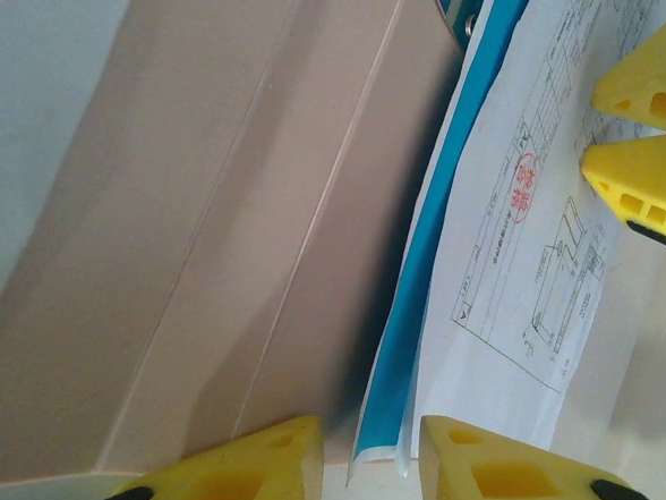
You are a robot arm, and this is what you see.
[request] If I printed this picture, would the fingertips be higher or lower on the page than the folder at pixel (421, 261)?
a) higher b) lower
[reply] b
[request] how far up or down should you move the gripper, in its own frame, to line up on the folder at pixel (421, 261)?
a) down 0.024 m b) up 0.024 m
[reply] b
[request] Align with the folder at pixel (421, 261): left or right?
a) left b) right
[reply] b
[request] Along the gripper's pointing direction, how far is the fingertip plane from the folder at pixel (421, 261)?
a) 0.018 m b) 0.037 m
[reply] b
